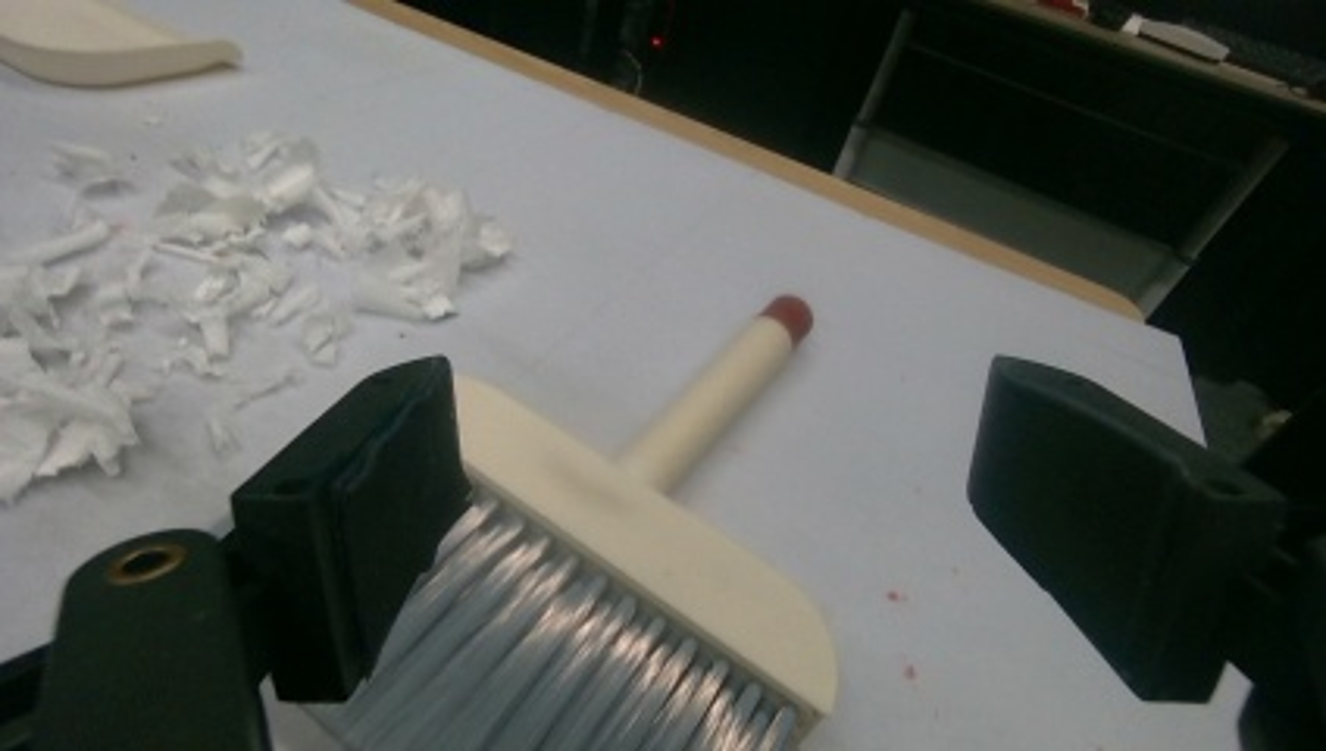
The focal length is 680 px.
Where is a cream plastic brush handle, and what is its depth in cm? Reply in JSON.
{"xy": [655, 461], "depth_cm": 23.3}
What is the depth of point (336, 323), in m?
0.261
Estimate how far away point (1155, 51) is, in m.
0.972
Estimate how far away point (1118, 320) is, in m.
0.412
